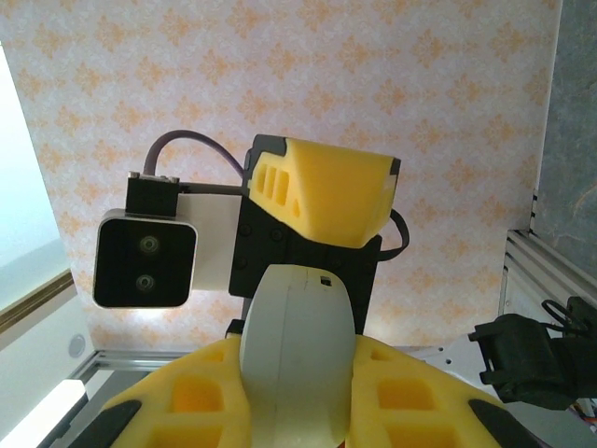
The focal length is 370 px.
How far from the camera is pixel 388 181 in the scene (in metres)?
0.113

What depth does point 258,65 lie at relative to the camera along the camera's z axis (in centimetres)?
63.6

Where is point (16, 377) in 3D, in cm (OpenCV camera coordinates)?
(-139.1, 76.1, 175.9)

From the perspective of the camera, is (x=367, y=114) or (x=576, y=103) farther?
(x=367, y=114)

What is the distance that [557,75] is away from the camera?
1.644 feet

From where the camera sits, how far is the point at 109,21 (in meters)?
0.639

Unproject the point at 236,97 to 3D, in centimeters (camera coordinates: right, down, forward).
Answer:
(-11.9, -22.3, 65.7)

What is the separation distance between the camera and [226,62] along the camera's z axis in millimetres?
640

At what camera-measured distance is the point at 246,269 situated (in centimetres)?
17.1

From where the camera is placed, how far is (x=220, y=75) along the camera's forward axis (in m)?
0.648

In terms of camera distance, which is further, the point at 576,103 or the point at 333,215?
the point at 576,103

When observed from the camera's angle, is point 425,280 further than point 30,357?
No

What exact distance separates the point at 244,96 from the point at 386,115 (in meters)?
0.255

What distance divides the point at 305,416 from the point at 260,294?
1.10 inches

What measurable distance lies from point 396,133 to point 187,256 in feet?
1.821

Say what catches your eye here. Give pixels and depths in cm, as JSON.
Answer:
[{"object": "rounded oval shell", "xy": [297, 345], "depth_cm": 7.7}]

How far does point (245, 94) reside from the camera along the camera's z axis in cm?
65.3

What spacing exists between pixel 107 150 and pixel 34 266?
1708 mm
